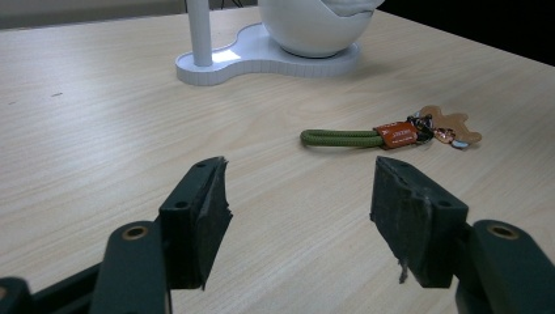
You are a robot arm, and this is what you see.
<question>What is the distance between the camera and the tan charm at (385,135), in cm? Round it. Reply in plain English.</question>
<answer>Around 23 cm.</answer>
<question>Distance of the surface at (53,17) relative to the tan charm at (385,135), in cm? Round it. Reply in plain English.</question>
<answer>About 161 cm.</answer>
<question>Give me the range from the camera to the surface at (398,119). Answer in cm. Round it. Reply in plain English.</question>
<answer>It's roughly 28 cm from the lens.</answer>
